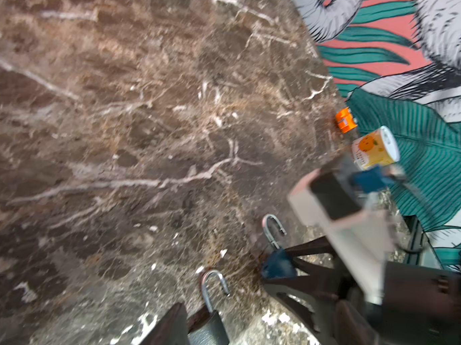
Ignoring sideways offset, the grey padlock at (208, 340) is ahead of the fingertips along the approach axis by 4.9 centimeters.
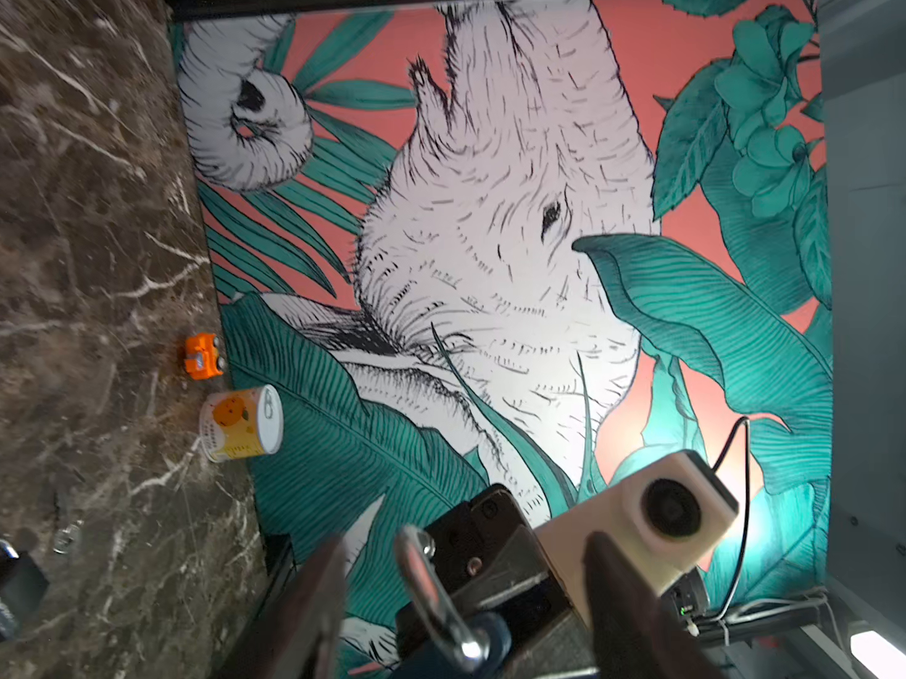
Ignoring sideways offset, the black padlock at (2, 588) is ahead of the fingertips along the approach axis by 8.3 centimeters.
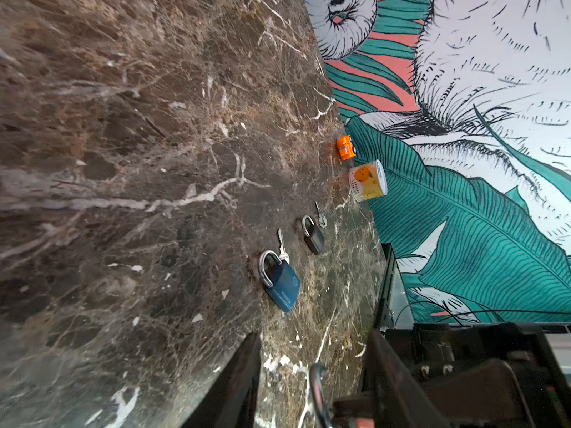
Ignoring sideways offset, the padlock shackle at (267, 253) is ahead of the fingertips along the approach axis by 13.4 centimeters.
